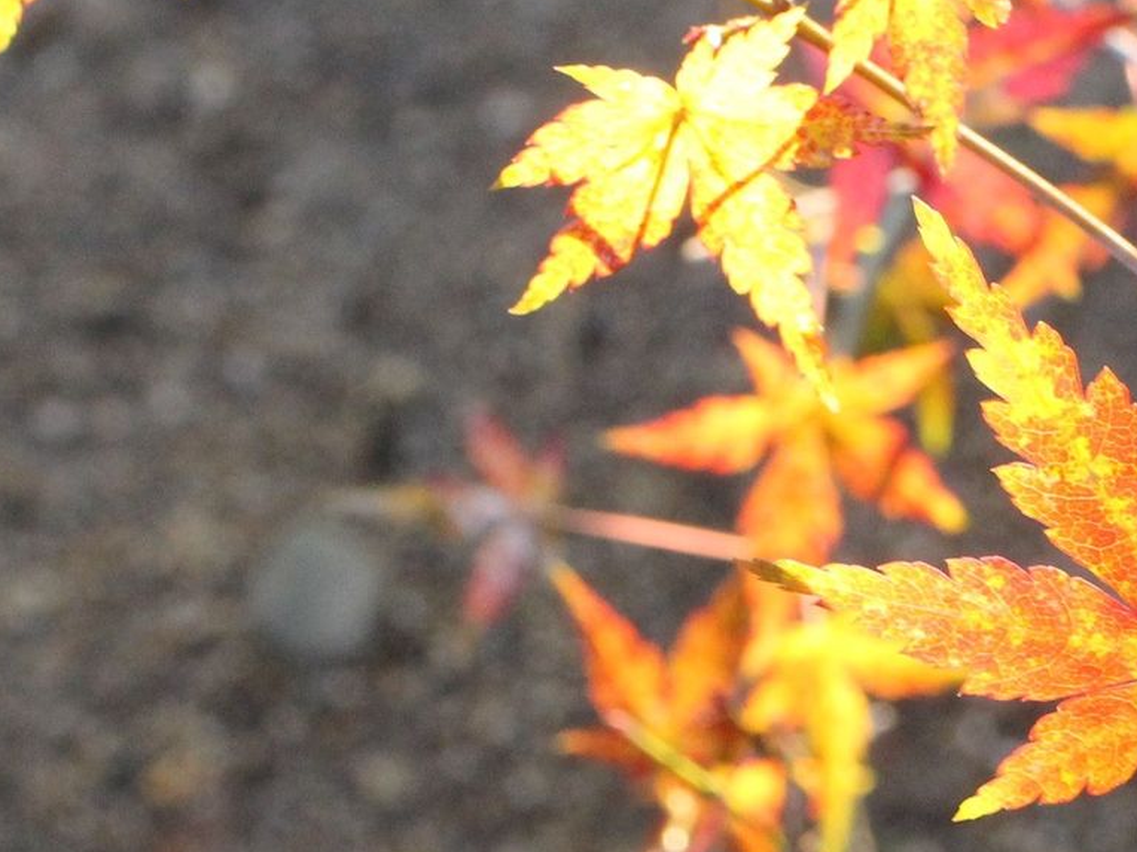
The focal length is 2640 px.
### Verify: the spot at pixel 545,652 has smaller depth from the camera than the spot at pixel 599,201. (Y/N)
N.

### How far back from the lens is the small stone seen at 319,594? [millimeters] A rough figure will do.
Close to 403 mm.

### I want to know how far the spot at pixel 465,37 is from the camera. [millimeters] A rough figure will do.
It's roughly 443 mm from the lens.

